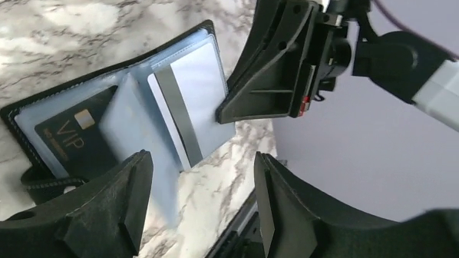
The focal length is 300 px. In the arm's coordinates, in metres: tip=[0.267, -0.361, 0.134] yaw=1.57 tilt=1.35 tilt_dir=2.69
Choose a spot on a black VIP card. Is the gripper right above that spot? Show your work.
Black VIP card: pixel (72, 135)
Going straight down, the gripper lands at: (76, 165)
Error right in the picture ≈ -0.007 m
Error up in the picture ≈ 0.018 m
Picture right, in the arm's axes = (cos(yaw), sin(yaw)) = (cos(1.57), sin(1.57)) = (0.001, 1.000)
Picture up, in the arm's axes = (-sin(yaw), cos(yaw)) = (-1.000, 0.001)
Move = error right × picture right + error up × picture up = -0.007 × (0.001, 1.000) + 0.018 × (-1.000, 0.001) = (-0.018, -0.007) m
Goal = tip + move = (0.267, -0.361) + (-0.018, -0.007) = (0.249, -0.368) m
Length of the move = √((-0.018)² + (-0.007)²) = 0.019 m
Lined up (within 0.02 m)? 0.019 < 0.02, so yes
